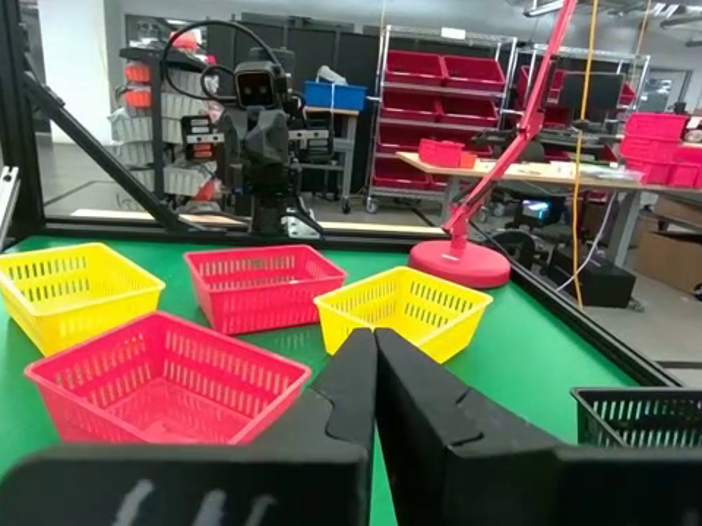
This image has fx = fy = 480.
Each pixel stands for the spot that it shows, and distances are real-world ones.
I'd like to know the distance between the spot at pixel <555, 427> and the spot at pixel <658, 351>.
2279 millimetres.
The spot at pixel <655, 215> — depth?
3287 millimetres.
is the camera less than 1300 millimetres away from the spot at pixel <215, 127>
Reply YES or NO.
YES.
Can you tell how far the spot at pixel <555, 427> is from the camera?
387 millimetres.
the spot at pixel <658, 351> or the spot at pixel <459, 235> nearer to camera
The spot at pixel <459, 235>.
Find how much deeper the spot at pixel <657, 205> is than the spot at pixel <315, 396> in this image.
3190 millimetres.
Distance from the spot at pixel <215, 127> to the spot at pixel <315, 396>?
545 millimetres.
